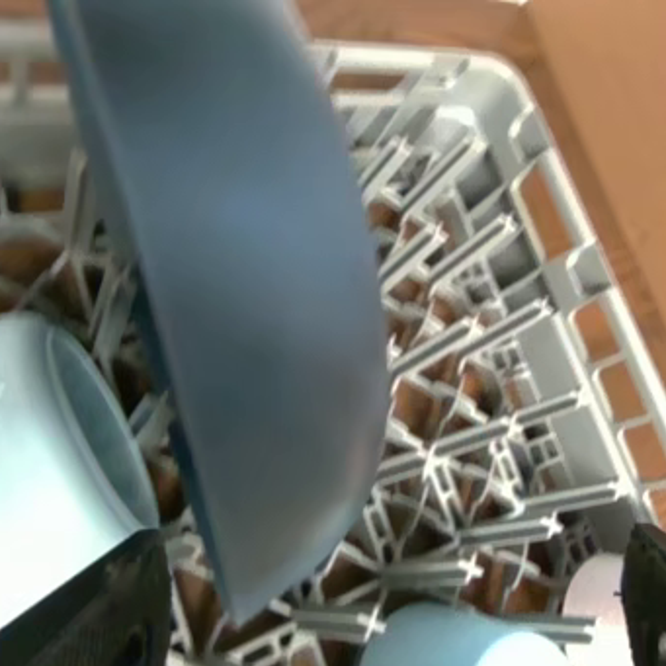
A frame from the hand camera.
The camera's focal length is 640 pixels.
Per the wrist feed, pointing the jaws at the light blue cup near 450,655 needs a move down.
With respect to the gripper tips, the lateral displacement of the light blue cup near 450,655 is 20 millimetres right.
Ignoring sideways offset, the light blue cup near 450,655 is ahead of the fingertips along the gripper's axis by 122 millimetres.
